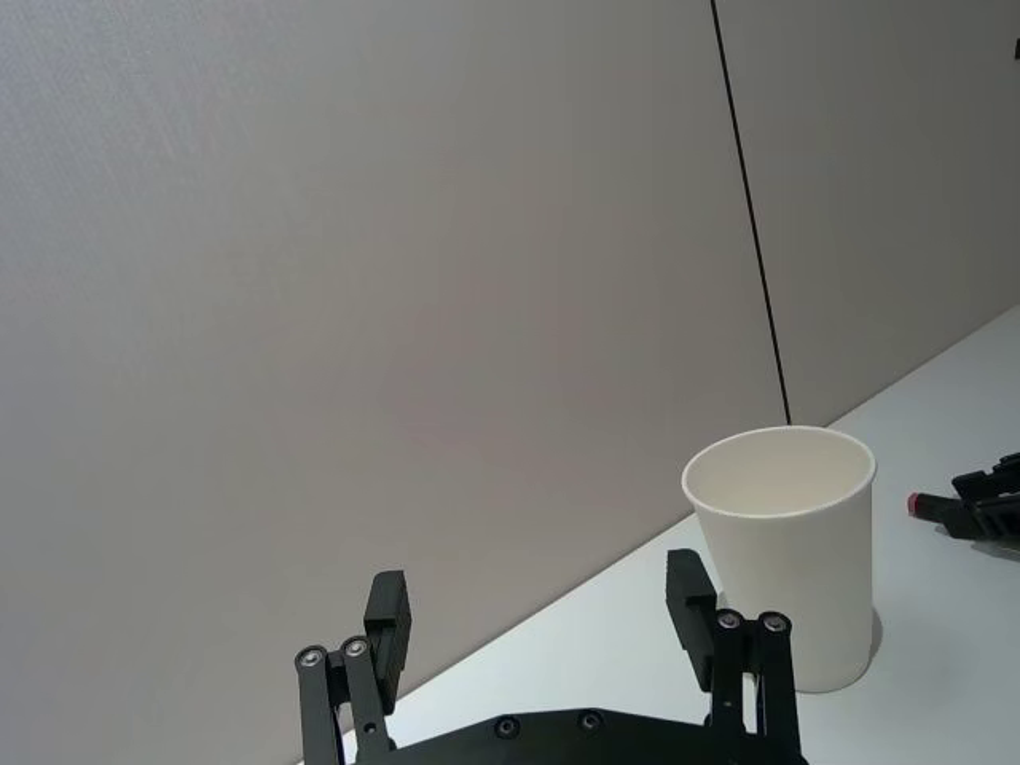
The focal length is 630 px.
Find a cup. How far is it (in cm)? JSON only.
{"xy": [781, 494], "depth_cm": 31.8}
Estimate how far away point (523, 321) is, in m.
0.394
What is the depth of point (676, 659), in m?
0.348
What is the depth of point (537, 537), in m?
0.418
